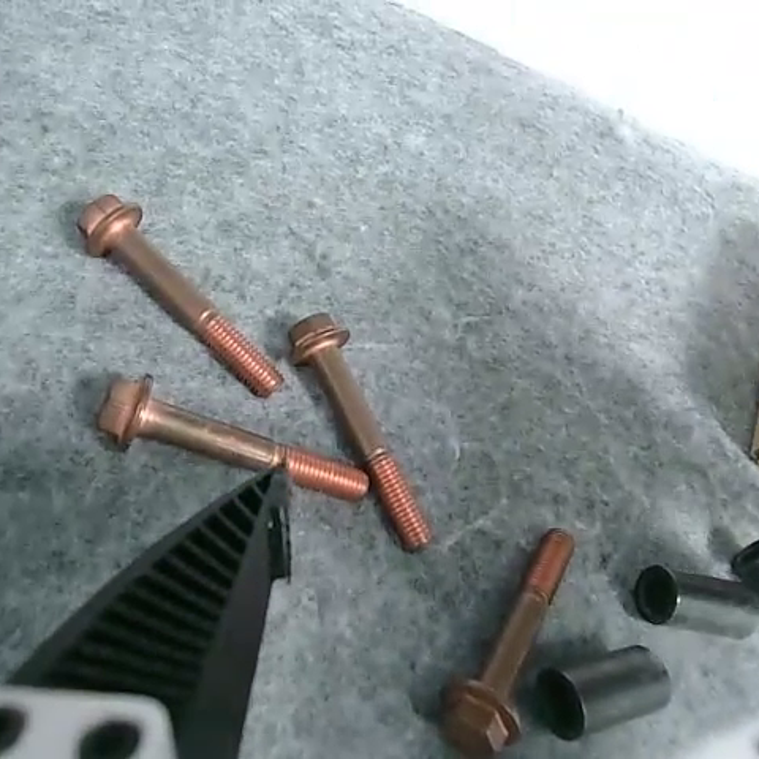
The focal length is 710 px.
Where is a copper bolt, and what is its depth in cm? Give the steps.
Location: (109, 220)
Edges: (90, 203), (253, 392)
Size in the image = sqrt((253 - 90)^2 + (392 - 203)^2) = 250 px
True size ≈ 7.1 cm
Distance from the camera = focal length * true size / size in the image = 710 * 7.1 / 250 = 20.2 cm
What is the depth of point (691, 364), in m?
0.306
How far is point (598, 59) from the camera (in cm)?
39.5
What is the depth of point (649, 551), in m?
0.237
